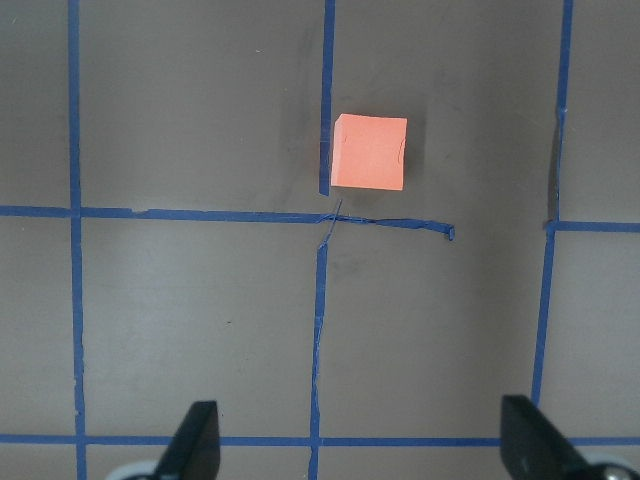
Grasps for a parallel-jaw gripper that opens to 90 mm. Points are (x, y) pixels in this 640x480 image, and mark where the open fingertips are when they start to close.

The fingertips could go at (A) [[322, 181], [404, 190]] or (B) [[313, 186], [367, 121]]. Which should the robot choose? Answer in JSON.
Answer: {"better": "A", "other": "finger_hits_object"}

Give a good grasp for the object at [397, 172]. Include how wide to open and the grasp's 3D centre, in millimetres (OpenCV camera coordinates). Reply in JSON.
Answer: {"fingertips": [[324, 152], [408, 158]], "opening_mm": 79, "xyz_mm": [42, -81, 436]}

